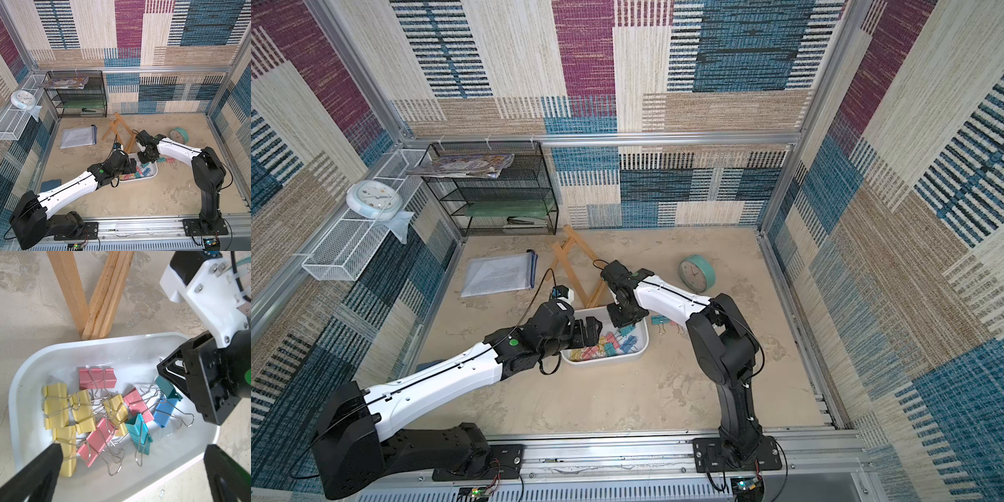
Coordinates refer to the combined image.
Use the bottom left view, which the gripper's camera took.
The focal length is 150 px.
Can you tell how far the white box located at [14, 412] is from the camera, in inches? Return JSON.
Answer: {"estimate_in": 5.0}
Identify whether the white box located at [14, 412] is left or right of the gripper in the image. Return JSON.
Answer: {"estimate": "left"}
